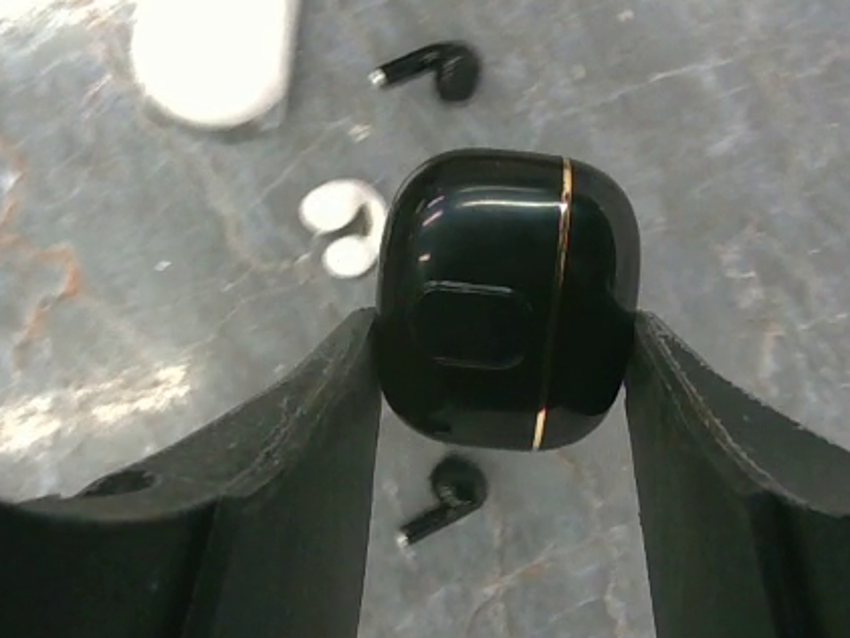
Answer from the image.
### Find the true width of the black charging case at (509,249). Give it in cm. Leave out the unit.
4.3

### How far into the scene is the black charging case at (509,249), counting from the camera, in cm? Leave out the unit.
12.5

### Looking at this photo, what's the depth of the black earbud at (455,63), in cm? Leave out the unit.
23.3

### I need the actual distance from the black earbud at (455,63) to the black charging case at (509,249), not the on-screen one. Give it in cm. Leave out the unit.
12.0

